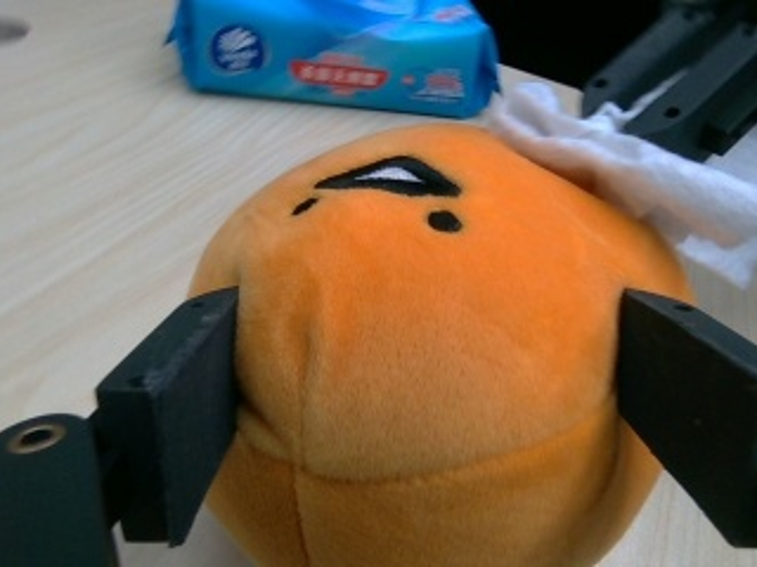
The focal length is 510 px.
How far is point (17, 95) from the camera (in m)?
0.29
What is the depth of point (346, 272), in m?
0.08
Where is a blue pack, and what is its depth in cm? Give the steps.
Location: (341, 55)
Edges: (180, 59), (497, 59)
Apparent size = 497 - 180 = 317 px
Actual size ≈ 19.8 cm
Distance from the camera = focal length × actual size / apparent size = 510 × 19.8 / 317 = 31.9 cm
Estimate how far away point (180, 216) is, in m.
0.23
